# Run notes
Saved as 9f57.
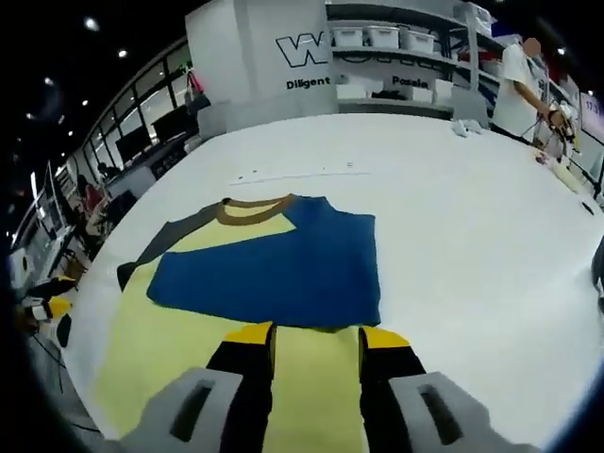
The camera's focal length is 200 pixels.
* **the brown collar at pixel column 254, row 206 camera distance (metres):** 0.306
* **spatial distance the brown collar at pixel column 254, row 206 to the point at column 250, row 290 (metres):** 0.157
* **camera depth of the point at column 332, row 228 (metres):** 0.235
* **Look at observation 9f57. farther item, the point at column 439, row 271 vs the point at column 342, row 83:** point at column 342, row 83
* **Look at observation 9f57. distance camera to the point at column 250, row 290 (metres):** 0.192
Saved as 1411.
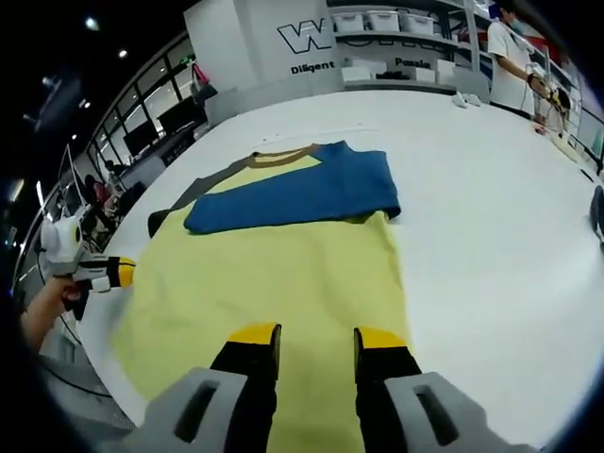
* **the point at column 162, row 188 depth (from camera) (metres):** 0.444
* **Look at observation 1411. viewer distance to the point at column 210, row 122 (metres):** 1.868
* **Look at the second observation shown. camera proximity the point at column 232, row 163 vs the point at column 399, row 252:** point at column 399, row 252
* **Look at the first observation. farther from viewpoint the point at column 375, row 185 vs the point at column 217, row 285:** point at column 375, row 185
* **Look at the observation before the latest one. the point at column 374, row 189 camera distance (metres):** 0.301
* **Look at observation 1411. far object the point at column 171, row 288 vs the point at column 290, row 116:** point at column 290, row 116
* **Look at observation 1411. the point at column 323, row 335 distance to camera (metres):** 0.133
